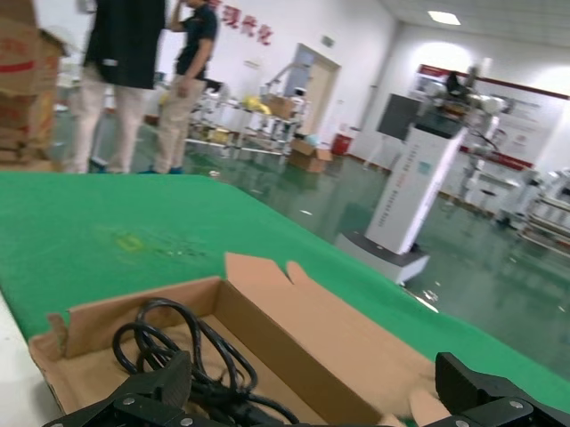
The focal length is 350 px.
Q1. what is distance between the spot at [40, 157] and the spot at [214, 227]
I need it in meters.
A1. 1.337 m.

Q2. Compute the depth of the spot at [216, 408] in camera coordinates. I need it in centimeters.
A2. 29.3 cm.

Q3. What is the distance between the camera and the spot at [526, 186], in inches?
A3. 219.9 in.

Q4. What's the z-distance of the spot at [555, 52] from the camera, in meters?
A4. 5.547 m.

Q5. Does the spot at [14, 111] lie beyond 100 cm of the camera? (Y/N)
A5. Y.

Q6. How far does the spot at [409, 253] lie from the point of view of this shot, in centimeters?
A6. 249.3 cm.

